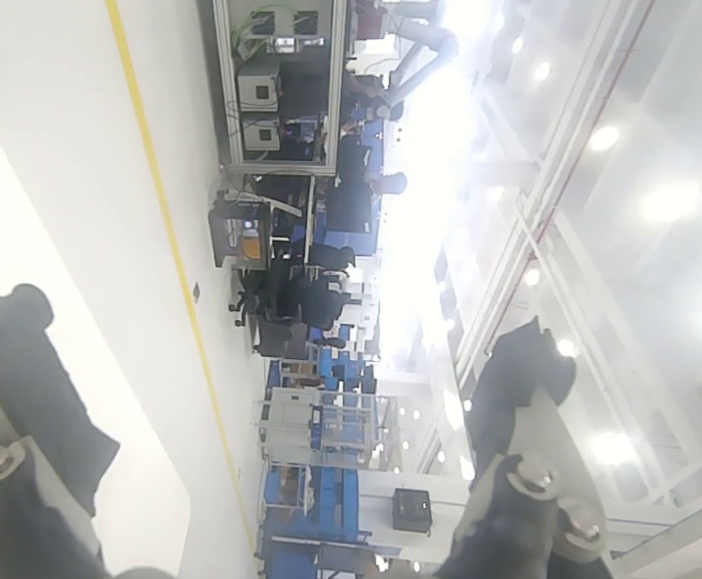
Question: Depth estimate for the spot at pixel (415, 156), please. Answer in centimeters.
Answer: 629.9 cm

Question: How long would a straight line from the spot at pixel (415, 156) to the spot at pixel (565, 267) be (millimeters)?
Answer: 2469 mm

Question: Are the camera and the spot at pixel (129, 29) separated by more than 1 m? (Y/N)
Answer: Y

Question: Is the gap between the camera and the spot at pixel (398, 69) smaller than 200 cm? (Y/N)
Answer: N

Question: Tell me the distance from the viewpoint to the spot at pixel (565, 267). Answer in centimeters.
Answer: 639.9 cm

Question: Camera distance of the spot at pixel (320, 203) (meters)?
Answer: 3.593 m

